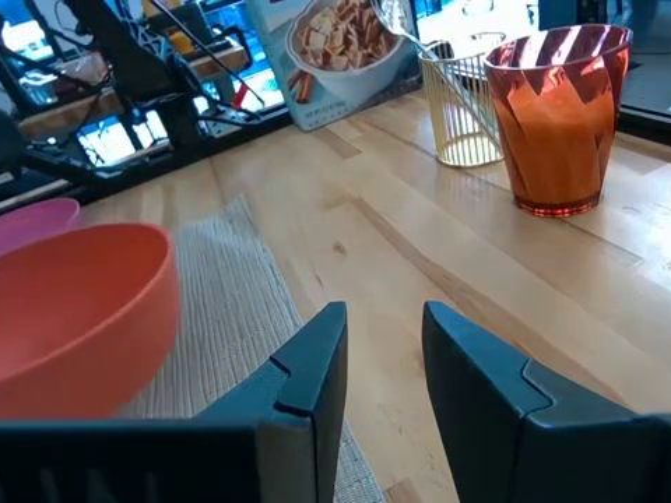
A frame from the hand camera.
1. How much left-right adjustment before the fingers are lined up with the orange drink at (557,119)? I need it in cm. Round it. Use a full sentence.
Measured sideways from the fingers, the position of the orange drink at (557,119) is 12 centimetres to the right.
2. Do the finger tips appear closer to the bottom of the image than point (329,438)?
No.
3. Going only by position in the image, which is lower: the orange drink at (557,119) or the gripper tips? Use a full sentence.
In the image, the gripper tips appear lower than the orange drink at (557,119).
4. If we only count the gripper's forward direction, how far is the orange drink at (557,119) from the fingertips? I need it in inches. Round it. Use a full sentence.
Looking down the gripper's axis, the fingertips are behind the orange drink at (557,119) by 8 inches.
